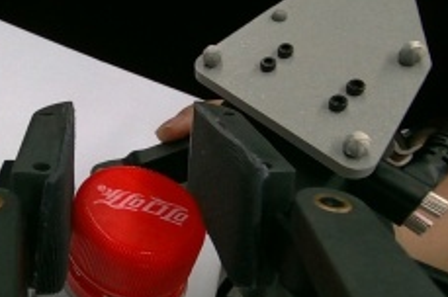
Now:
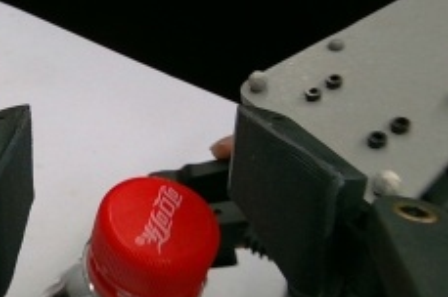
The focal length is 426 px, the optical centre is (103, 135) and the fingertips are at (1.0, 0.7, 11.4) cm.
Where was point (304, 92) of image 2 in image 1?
[259, 63]
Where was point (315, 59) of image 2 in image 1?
[263, 30]
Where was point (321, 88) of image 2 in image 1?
[275, 58]
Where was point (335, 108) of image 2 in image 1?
[291, 76]
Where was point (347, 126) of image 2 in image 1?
[306, 92]
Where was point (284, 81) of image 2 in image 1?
[237, 53]
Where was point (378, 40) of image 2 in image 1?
[317, 8]
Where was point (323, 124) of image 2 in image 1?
[283, 92]
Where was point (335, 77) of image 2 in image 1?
[286, 46]
